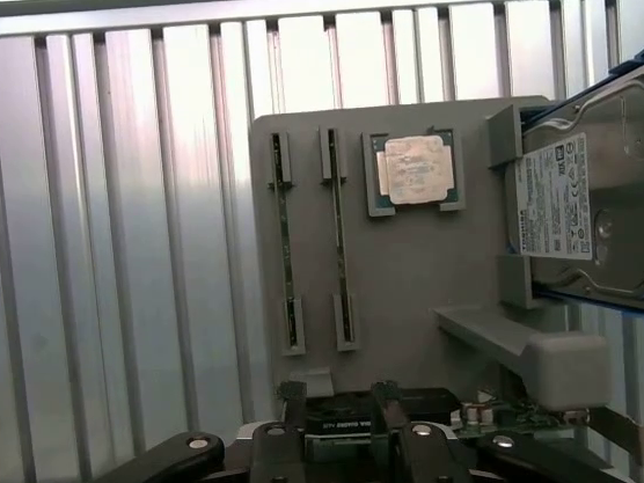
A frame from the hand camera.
Q1. what is distance of the spot at pixel [338, 414] to the camera
Options: 42 centimeters | 25 centimeters
A1. 25 centimeters

Q2. is the tray near [411, 287] behind the spot at pixel [355, 426] depth-wise
Options: No | Yes
A2. Yes

Q3. Report the depth value at the CPU near [414, 168].
Options: 61 centimeters | 15 centimeters | 30 centimeters | 7 centimeters
A3. 30 centimeters

Q4. Estimate the distance between the camera and the spot at pixel [386, 359].
Options: 31 centimeters | 10 centimeters | 18 centimeters | 54 centimeters
A4. 31 centimeters

Q5. How far from the camera would you say the spot at pixel [68, 334] is?
Options: 31 centimeters | 22 centimeters
A5. 31 centimeters

Q6. How much distance separates the camera from the spot at pixel [432, 49]?
Options: 69 centimeters | 15 centimeters | 7 centimeters | 32 centimeters
A6. 32 centimeters

Q7. Say how far the tray near [411, 287] is from the CPU near [414, 168].
Options: 14 centimeters | 8 centimeters
A7. 8 centimeters

